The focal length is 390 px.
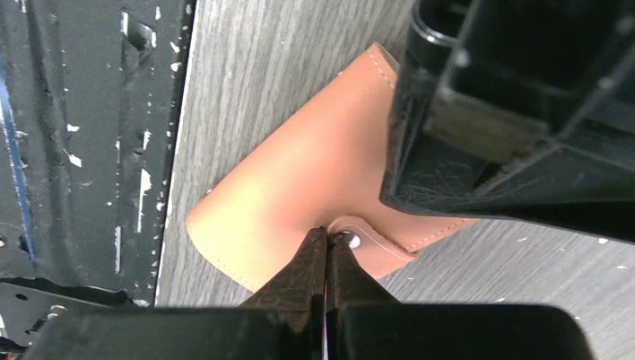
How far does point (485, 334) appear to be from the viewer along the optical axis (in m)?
0.03

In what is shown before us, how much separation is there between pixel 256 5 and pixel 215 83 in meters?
0.03

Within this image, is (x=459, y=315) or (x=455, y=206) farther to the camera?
(x=455, y=206)

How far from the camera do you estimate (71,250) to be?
201mm

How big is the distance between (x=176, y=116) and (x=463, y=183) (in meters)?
0.11

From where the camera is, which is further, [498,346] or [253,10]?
[253,10]

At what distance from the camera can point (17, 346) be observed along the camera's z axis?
9.94 inches

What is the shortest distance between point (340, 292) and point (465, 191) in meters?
0.04

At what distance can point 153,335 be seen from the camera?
3.3 cm

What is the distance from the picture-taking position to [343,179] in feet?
0.46

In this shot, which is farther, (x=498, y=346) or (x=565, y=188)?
(x=565, y=188)

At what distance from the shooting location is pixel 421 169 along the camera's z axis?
96 mm

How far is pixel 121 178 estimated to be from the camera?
17.0 centimetres

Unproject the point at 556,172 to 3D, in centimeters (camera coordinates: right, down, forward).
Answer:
(4.9, -0.1, 7.7)

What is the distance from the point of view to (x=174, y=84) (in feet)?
0.46

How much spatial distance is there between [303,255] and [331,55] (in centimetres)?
6.6

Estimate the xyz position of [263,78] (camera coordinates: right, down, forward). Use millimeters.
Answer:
(-19, -35, 137)

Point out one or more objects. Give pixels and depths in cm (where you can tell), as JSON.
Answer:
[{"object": "metal snap", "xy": [354, 241]}, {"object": "black mounting rail", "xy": [75, 106], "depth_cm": 14.9}]
